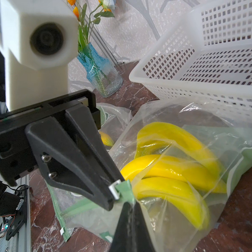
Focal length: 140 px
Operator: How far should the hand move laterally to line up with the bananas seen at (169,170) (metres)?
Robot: Right: 0.049 metres
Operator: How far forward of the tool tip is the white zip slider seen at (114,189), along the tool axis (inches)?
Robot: 0.3 inches
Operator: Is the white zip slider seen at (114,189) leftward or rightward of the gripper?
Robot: Left
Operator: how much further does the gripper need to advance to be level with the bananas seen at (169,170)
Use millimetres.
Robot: 79 millimetres
